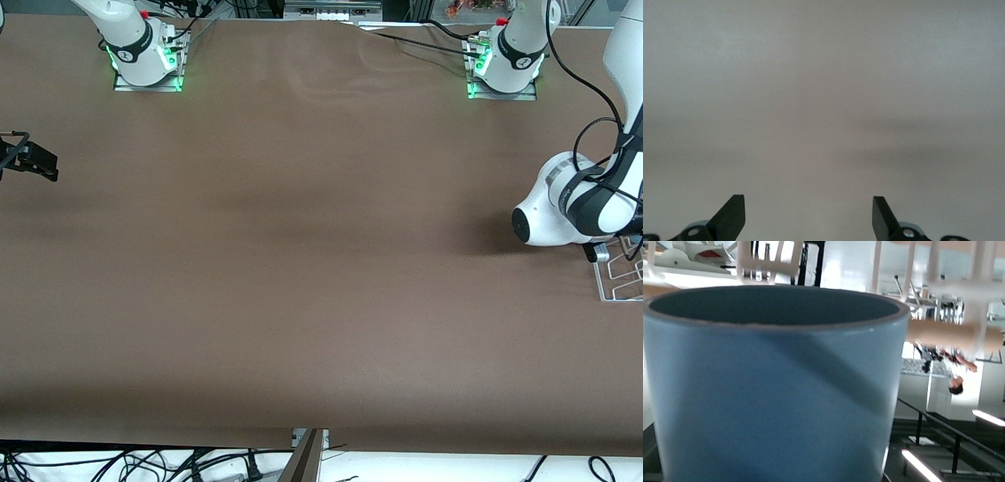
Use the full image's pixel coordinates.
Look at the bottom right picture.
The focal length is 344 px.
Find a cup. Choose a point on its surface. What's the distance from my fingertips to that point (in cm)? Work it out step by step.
Where the fingertips would meet: pixel (783, 461), depth: about 16.4 cm
Cup: pixel (770, 407), depth: about 7.9 cm
Forward = object depth - fingertip depth = 7.9 - 16.4 = -8.5 cm
Right of the fingertips: about 0.3 cm
Down from the fingertips: about -4.5 cm
Distance = sqrt(forward^2 + right^2 + down^2) = sqrt((-8.5)^2 + 0.3^2 + (-4.5)^2) = 9.6 cm
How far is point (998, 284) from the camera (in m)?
0.143
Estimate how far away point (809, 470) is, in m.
0.085
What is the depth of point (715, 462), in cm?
8.4
